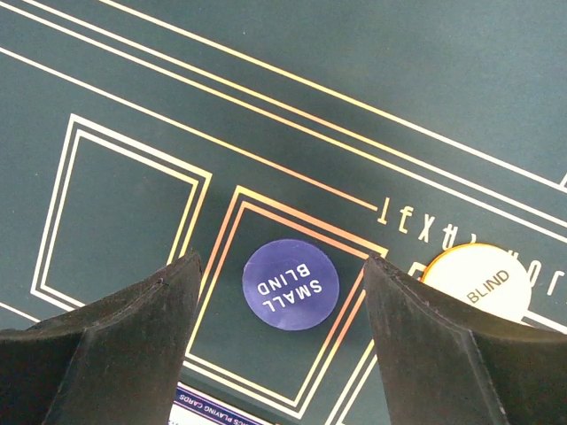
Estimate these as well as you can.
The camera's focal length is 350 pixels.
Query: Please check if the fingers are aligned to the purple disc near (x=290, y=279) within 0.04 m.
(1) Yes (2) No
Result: 1
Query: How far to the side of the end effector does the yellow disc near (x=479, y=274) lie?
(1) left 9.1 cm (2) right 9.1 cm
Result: 2
